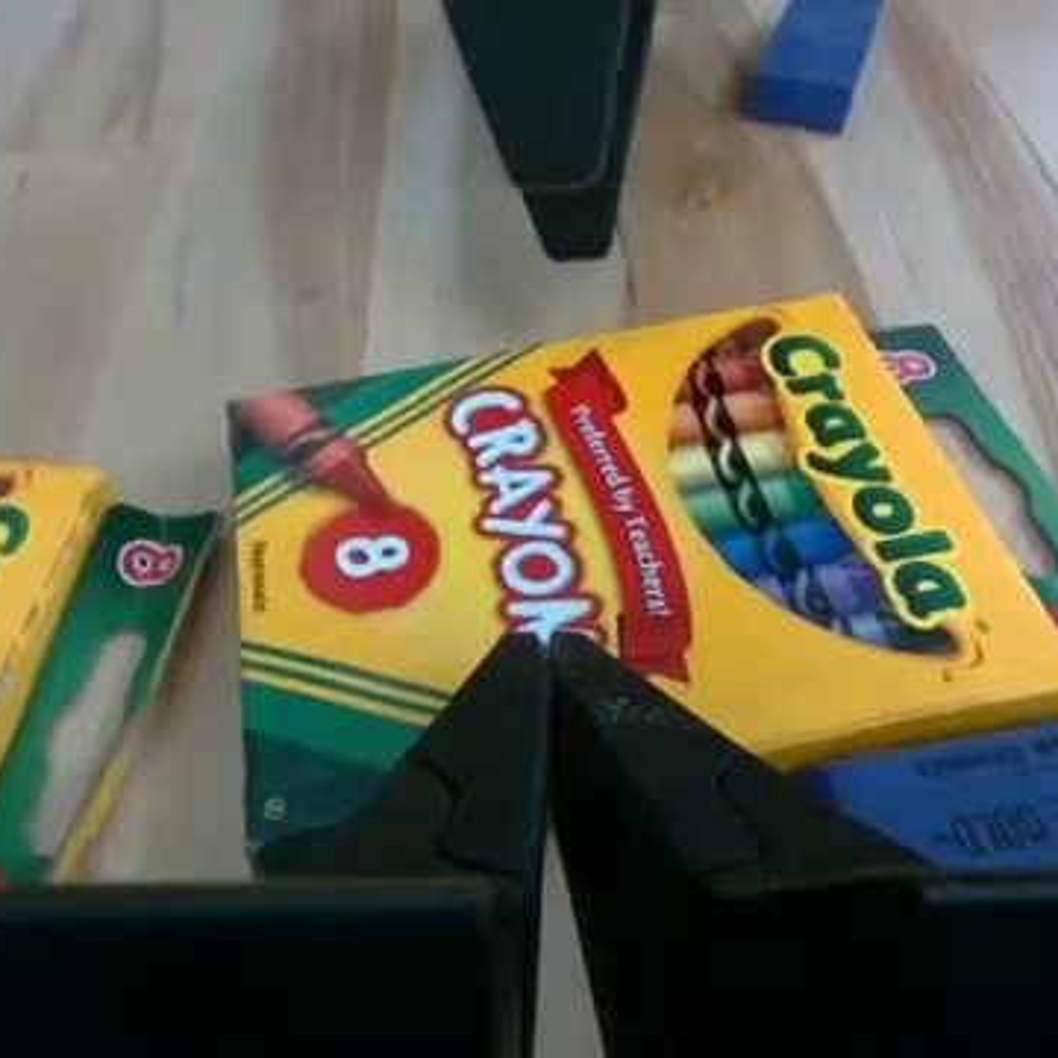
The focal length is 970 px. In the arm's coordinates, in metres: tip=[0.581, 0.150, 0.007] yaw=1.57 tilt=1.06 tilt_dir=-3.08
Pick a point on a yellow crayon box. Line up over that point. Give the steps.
Yellow crayon box: pixel (668, 489)
Spot straight below the gripper: (565, 727)
Error right in the image ≈ 0.015 m
Error up in the image ≈ 0.029 m
Image right, in the arm's axes = (cos(yaw), sin(yaw)) = (cos(1.57), sin(1.57)) = (0.001, 1.000)
Image up, in the arm's axes = (-sin(yaw), cos(yaw)) = (-1.000, 0.001)
Move = error right · image right + error up · image up = 0.015 · (0.001, 1.000) + 0.029 · (-1.000, 0.001) = (-0.029, 0.015) m
New position = tip + move = (0.581, 0.150) + (-0.029, 0.015) = (0.552, 0.165) m
Length of the move = √((-0.029)² + 0.015²) = 0.033 m
Lined up before the move (within 0.02 m)? 0.033 ≥ 0.02, so no
